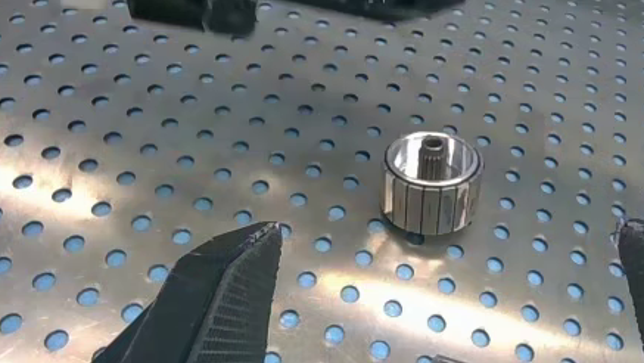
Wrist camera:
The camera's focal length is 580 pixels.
[request] With the gripper camera view in mind, would the metal roller be wider than 2 cm? (yes/no)
[reply] Yes.
[request] which direction does the grey perforated steel tray at (98, 143) need to be dragged to reach the metal roller, right or left?
[reply] Right.
